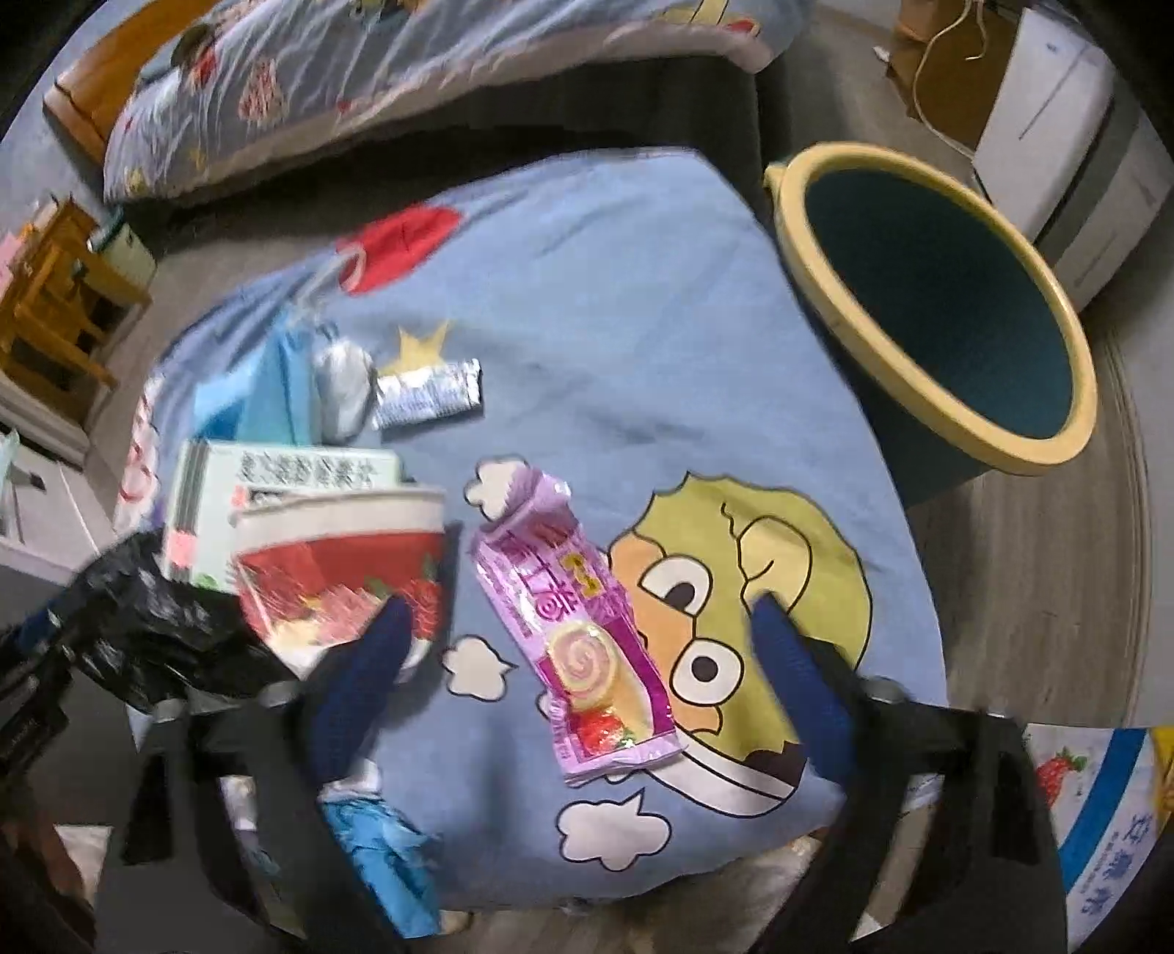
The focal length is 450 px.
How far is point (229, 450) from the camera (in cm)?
16.9
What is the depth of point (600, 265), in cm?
22.9
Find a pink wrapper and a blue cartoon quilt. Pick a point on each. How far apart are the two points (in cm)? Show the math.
Pink wrapper: at (552, 588), depth ≈ 16.3 cm
Blue cartoon quilt: at (642, 339), depth ≈ 21.0 cm
Gap in the image plane ≈ 11.5 cm
Depth gap = 21.0 - 16.3 = 4.7 cm
Distance = sqrt(gap in the image plane^2 + depth gap^2) = sqrt(11.5^2 + 4.7^2) = 12.4 cm
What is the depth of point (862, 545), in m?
0.163
